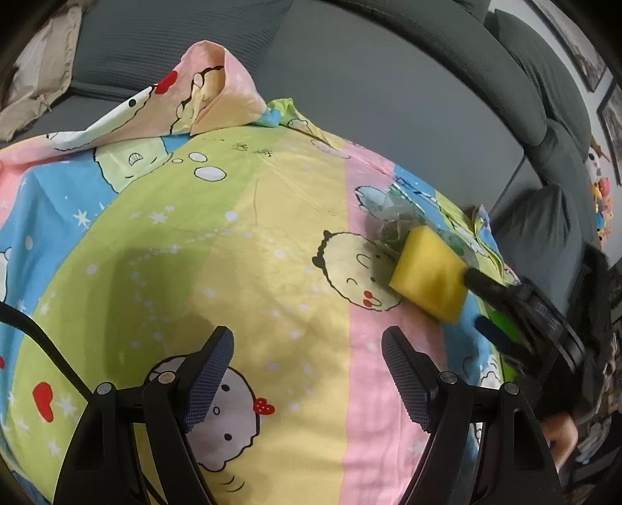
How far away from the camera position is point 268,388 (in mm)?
133

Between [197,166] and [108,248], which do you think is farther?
[197,166]

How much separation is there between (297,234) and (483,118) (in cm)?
58.8

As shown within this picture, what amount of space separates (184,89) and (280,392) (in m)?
0.32

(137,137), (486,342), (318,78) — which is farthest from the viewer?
(318,78)

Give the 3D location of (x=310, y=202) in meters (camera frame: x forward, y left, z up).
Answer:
(0.266, -0.001, 0.071)

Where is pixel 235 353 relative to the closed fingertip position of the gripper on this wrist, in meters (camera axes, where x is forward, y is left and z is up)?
(0.007, 0.045, -0.020)

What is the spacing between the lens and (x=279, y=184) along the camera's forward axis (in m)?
0.27

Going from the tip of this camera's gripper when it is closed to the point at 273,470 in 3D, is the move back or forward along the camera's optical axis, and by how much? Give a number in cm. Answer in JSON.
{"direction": "back", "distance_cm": 3.0}

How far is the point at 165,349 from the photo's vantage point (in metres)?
0.12

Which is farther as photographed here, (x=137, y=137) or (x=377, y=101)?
(x=377, y=101)

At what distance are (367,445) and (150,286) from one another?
18.5 centimetres

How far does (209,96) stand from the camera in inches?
9.66

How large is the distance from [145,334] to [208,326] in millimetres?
43

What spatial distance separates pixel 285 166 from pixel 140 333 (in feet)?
0.86

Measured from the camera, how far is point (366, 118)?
0.45 m

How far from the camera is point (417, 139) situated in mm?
460

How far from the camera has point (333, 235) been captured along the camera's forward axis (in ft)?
0.81

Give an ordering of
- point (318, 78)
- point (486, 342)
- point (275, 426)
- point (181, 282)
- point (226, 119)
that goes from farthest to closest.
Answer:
point (318, 78), point (226, 119), point (486, 342), point (181, 282), point (275, 426)

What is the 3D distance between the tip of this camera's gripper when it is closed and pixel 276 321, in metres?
0.04

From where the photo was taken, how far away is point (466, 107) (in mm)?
389

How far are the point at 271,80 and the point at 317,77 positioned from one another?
99 millimetres

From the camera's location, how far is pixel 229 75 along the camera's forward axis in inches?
8.43

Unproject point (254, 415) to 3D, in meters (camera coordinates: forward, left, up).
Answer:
(0.119, 0.032, -0.088)

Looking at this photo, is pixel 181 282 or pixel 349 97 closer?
pixel 181 282

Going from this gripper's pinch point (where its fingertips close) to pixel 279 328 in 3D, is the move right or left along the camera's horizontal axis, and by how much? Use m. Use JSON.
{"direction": "left", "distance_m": 0.020}

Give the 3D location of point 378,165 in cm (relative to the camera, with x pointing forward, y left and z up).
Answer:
(45.0, -14.3, 20.7)
